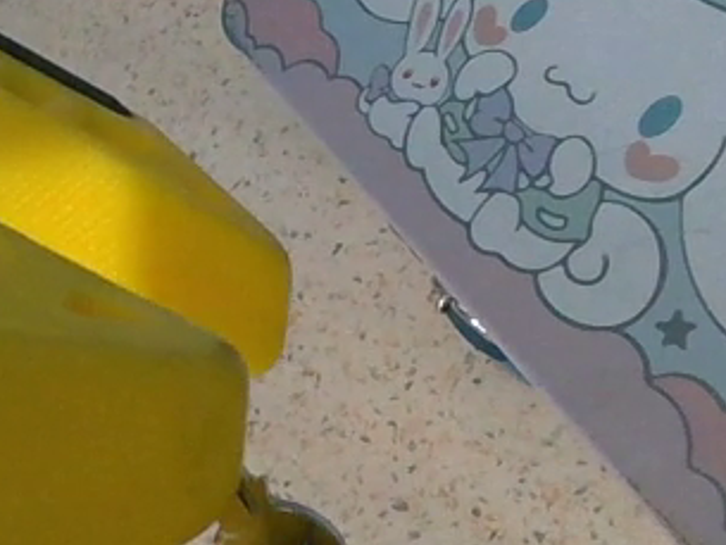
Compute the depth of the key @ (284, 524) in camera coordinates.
The camera is 9 cm from the key @ (284, 524).
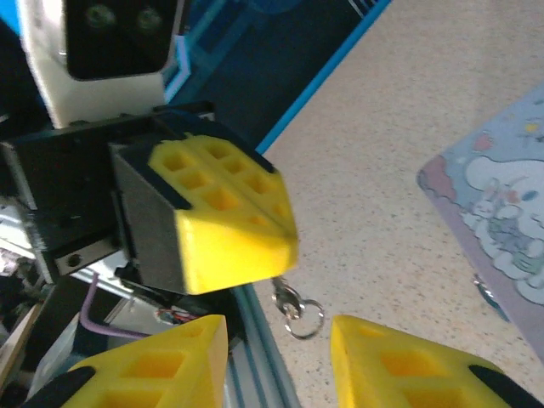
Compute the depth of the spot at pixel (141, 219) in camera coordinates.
The camera is 12 cm from the spot at pixel (141, 219).
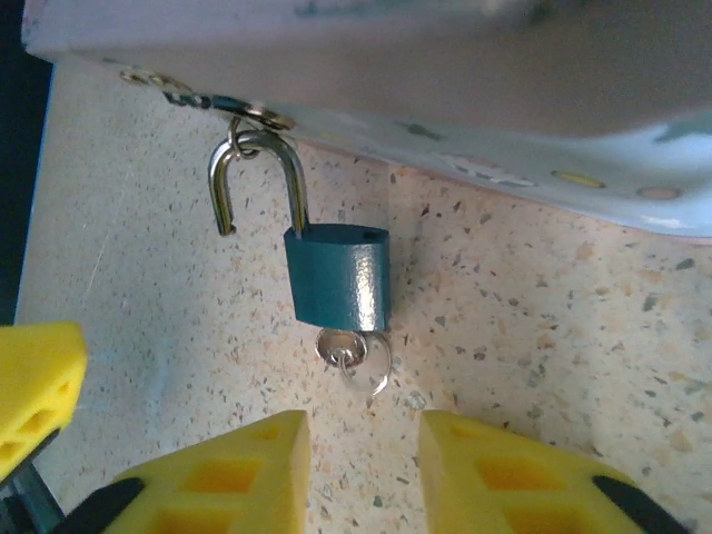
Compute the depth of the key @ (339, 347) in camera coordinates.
The camera is 12 cm from the key @ (339, 347).
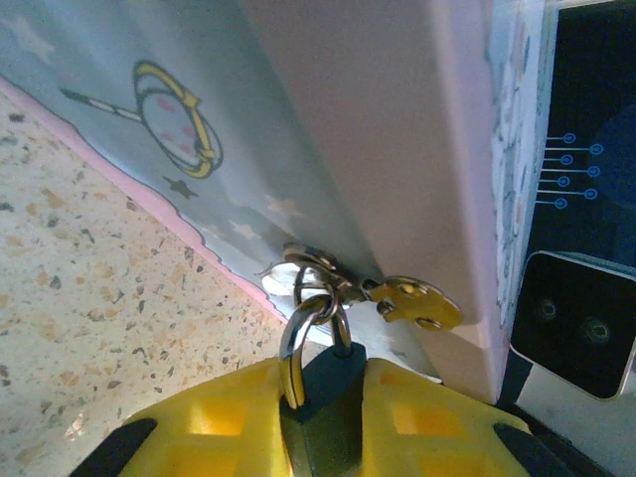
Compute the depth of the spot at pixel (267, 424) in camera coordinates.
The camera is 6 cm from the spot at pixel (267, 424).
